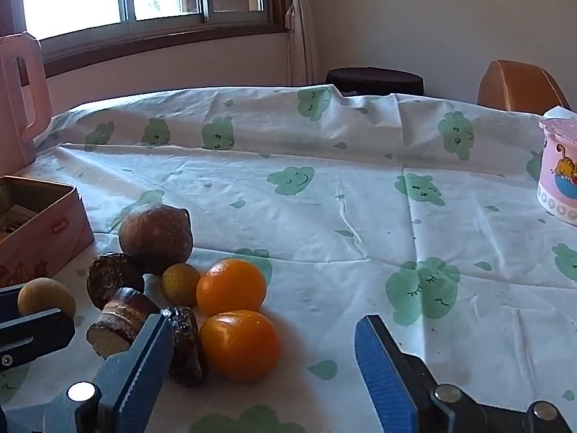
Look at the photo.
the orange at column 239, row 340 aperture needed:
3.4 cm.
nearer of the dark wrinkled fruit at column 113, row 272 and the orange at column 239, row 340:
The orange.
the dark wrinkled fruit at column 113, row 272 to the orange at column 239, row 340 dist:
9.3 cm.
